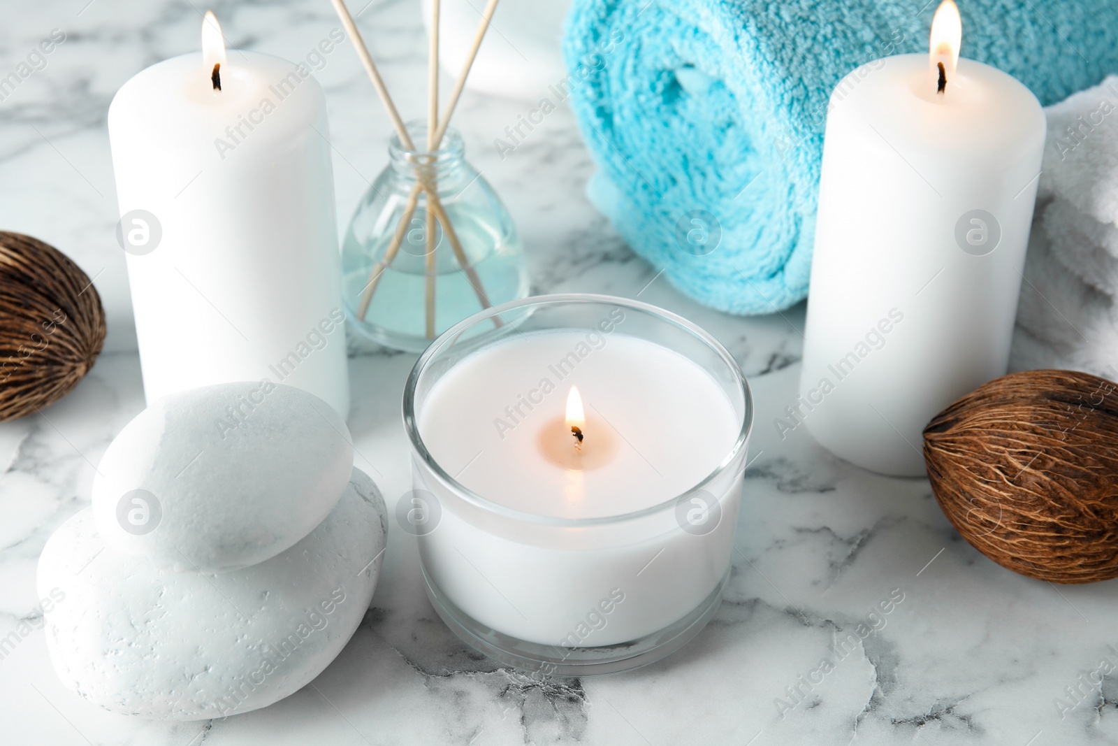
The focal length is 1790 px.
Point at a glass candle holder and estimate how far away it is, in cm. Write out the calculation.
Pixel: (585, 503)
Opposite edges: (568, 675), (581, 296)
Span in the image = sqrt((581 - 568)^2 + (675 - 296)^2) = 379 px
Real span: about 11.0 cm
Depth = focal length * real span / span in the image = 1790 * 11.0 / 379 = 52.0 cm
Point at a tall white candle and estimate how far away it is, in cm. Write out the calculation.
Pixel: (229, 224)
Opposite edges: (209, 16), (256, 378)
Span in the image = sqrt((256 - 209)^2 + (378 - 16)^2) = 365 px
Real span: about 11.2 cm
Depth = focal length * real span / span in the image = 1790 * 11.2 / 365 = 54.9 cm
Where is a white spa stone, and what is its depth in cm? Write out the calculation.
Pixel: (209, 617)
Opposite edges: (48, 647), (374, 586)
Span in the image = sqrt((374 - 48)^2 + (647 - 586)^2) = 332 px
Real span: about 9.2 cm
Depth = focal length * real span / span in the image = 1790 * 9.2 / 332 = 49.6 cm
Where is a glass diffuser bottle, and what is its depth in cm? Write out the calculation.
Pixel: (423, 252)
Opposite edges: (396, 348), (461, 138)
Span in the image = sqrt((461 - 396)^2 + (348 - 138)^2) = 220 px
Real span: about 7.7 cm
Depth = focal length * real span / span in the image = 1790 * 7.7 / 220 = 62.6 cm
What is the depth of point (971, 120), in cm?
53.6
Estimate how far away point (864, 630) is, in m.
0.539
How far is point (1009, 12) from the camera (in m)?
0.612
